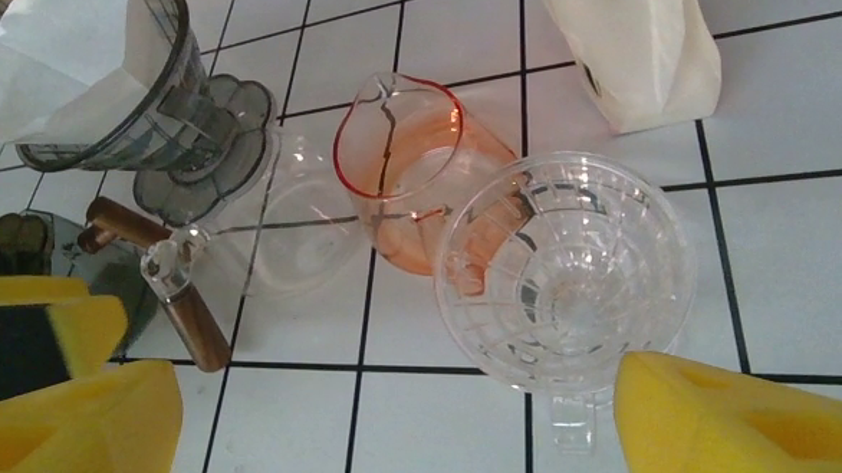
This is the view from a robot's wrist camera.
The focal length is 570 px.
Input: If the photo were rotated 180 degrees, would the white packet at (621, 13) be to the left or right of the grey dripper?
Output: Left
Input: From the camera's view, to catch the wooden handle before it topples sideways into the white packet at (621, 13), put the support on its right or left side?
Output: Right
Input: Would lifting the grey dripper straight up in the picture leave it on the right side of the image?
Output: No
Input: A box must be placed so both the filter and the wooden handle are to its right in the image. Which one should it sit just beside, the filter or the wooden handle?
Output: The filter
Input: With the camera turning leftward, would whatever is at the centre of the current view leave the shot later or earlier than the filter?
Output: Earlier
